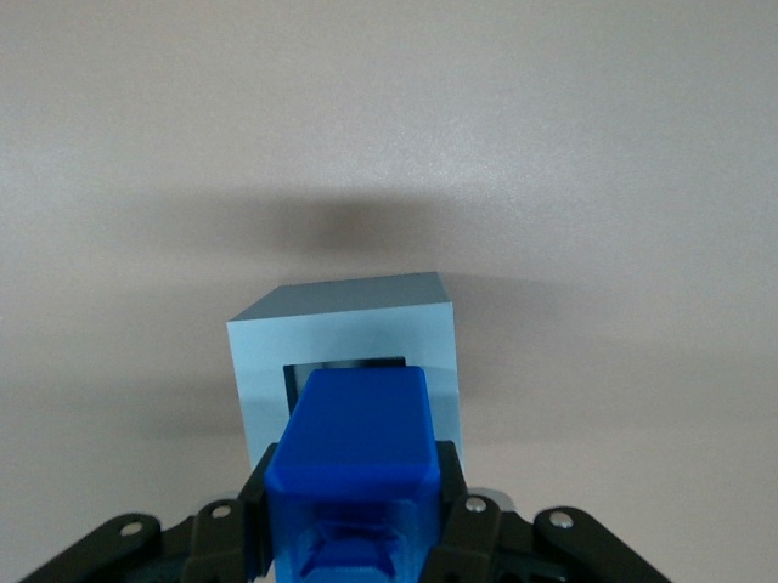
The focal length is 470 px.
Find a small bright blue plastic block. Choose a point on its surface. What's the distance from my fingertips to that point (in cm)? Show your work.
Where the fingertips would meet: at (365, 453), depth ≈ 15.5 cm
Small bright blue plastic block: at (353, 476), depth ≈ 12.1 cm
Ahead = object depth − fingertip depth = 12.1 − 15.5 = -3.4 cm
Right of the fingertips ≈ -0.1 cm
Down from the fingertips ≈ -0.5 cm
Distance = √(ahead² + right² + down²) = √((-3.4)² + (-0.1)² + (-0.5)²) = 3.4 cm
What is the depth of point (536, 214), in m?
0.25
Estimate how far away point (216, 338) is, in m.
0.27
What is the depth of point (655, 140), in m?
0.24
